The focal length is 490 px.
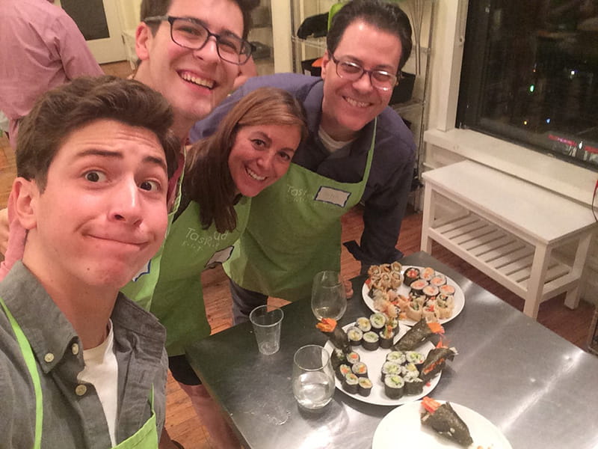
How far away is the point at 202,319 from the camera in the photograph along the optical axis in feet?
5.33

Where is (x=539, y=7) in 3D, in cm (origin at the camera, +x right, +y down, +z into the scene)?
(123, -110, 250)

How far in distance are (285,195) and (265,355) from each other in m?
0.56

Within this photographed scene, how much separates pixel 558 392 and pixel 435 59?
2.33 meters

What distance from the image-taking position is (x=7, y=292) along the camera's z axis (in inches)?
28.3

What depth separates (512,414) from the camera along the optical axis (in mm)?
1078

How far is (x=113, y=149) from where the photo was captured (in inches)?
29.6

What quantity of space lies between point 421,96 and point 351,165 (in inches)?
70.2

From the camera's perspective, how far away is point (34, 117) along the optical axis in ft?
2.55

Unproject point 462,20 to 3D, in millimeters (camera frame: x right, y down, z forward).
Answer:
(916, -1143, 2746)

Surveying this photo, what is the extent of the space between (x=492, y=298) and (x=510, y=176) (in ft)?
4.85

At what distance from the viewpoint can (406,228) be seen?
3279 millimetres

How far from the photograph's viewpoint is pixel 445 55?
112 inches

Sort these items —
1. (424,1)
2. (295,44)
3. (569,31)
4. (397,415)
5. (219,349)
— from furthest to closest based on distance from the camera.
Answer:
1. (295,44)
2. (424,1)
3. (569,31)
4. (219,349)
5. (397,415)

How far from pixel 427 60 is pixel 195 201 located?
217cm

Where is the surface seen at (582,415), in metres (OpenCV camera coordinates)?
(0.62, 0.41, 1.06)

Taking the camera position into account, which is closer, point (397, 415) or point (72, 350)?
point (72, 350)

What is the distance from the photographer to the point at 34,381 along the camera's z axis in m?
0.69

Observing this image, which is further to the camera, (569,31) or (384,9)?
(569,31)

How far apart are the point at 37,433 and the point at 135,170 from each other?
40 centimetres

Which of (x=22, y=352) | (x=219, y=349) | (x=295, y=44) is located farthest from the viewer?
(x=295, y=44)

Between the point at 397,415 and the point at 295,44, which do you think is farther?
the point at 295,44

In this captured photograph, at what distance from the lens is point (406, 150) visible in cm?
170
